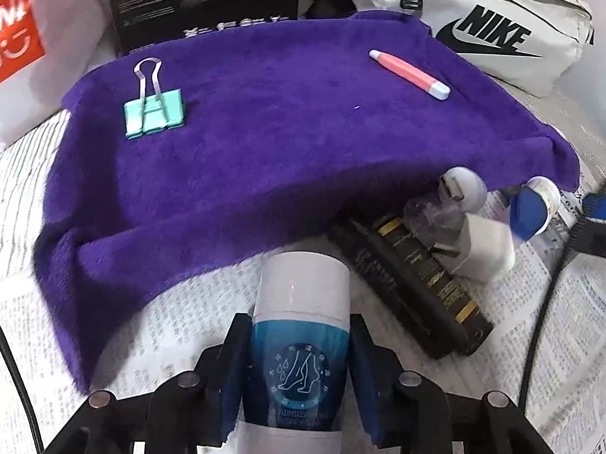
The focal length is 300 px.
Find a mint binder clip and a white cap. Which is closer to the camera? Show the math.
Mint binder clip: at (153, 114), depth ≈ 17.7 cm
White cap: at (306, 286), depth ≈ 9.9 cm
Depths: 9.9 < 17.7
Answer: white cap
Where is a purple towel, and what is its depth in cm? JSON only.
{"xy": [298, 129], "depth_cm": 18.6}
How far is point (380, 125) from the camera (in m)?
0.193
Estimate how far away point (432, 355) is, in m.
0.119
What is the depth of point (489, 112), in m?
0.205
